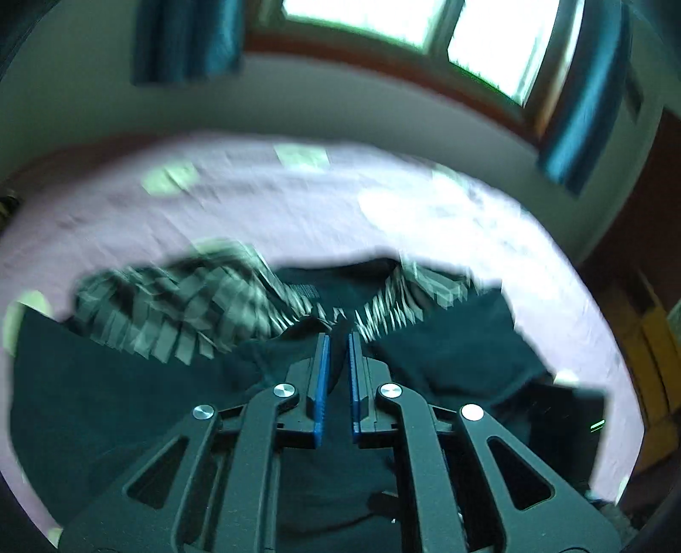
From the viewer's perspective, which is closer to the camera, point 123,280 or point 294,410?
point 294,410

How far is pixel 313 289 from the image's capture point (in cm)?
25.1

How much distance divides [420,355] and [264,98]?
62.3 cm

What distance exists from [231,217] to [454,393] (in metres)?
0.315

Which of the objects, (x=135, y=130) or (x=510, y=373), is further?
(x=135, y=130)

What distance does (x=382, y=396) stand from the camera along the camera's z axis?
0.260ft

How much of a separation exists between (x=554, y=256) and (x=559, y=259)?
0.99 inches

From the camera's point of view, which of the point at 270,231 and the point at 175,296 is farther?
the point at 270,231

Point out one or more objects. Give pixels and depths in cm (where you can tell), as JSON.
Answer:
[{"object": "pink bedsheet", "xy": [255, 212], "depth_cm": 32.2}, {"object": "window", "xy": [383, 25]}]

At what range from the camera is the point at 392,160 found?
0.528 meters

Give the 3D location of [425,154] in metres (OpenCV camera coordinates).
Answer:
(0.258, -0.367, 0.690)

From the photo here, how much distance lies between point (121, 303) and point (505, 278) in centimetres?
51.7

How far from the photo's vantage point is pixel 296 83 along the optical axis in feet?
1.617

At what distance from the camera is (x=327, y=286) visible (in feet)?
0.851

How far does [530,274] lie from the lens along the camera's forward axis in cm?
41.7

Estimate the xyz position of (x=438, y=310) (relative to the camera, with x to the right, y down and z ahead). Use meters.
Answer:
(0.107, 0.035, 0.267)

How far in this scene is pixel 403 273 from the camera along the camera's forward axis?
27.5 cm

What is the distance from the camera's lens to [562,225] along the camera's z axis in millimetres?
1064
